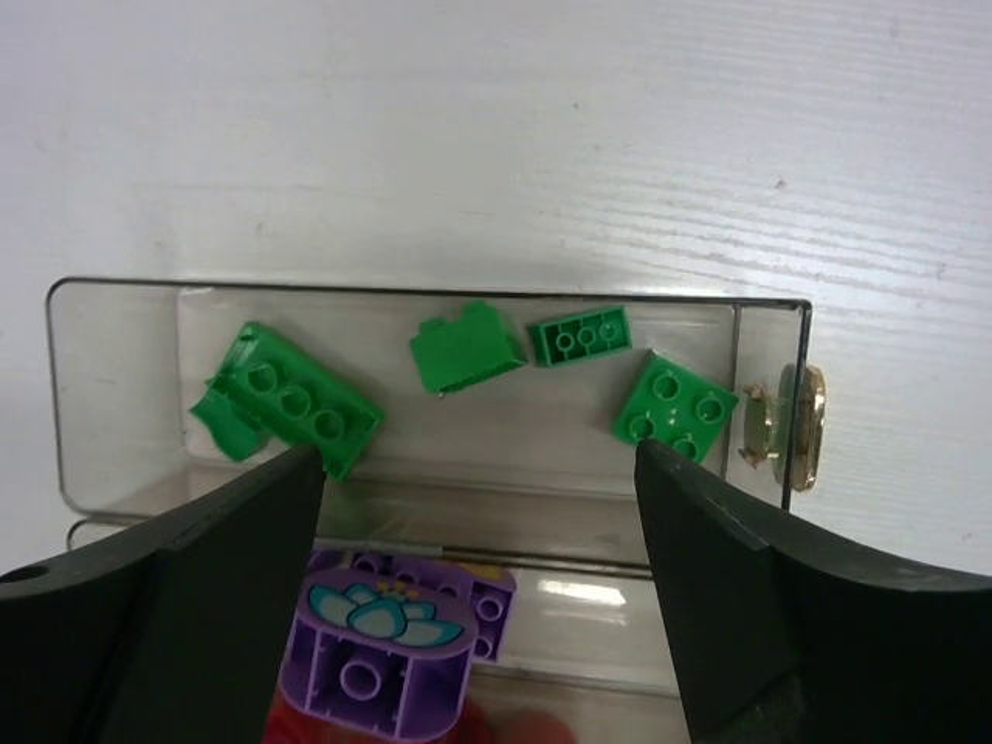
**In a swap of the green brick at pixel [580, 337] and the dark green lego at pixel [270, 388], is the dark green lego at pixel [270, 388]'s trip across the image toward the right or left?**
right

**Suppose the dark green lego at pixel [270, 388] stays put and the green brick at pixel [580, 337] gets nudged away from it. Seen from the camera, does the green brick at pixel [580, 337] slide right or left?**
right

